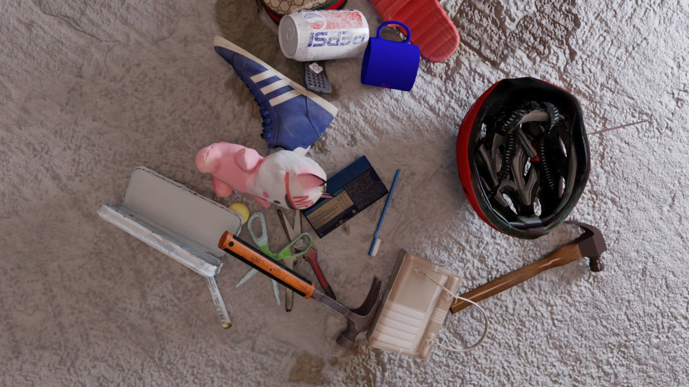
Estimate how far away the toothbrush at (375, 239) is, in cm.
89.8
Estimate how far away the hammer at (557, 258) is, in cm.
93.3
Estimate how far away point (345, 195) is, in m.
0.866
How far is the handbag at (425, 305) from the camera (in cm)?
89.1
